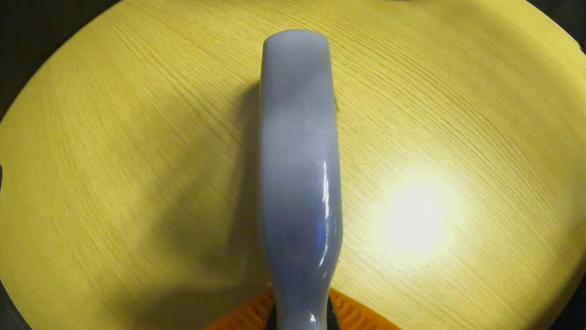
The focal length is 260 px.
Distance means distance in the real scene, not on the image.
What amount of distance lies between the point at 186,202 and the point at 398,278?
0.15 metres

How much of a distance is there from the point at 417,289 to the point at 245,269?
0.11 metres

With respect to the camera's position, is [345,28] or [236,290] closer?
[236,290]

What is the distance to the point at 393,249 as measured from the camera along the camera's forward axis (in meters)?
0.14

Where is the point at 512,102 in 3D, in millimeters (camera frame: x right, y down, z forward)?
(219, -76, 177)

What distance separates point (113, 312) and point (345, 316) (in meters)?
0.17

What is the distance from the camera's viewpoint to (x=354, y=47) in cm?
18.1

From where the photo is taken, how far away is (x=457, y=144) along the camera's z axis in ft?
0.53

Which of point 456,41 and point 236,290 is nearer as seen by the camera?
point 236,290

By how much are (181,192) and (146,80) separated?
109 millimetres

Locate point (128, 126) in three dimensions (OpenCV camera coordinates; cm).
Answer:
(-12.4, -3.4, 16.1)

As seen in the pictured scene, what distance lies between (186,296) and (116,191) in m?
0.10

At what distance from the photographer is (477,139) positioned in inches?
6.48

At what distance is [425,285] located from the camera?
0.14 m

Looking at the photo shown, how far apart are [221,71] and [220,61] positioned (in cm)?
1.1

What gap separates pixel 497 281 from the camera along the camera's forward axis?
0.439 feet

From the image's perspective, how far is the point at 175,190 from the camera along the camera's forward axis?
150 millimetres

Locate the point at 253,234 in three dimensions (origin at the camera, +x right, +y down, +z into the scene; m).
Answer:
(-0.024, 0.047, 0.145)

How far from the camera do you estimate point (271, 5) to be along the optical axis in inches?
7.64

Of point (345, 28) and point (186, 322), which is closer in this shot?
point (186, 322)

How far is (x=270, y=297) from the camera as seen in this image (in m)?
0.11
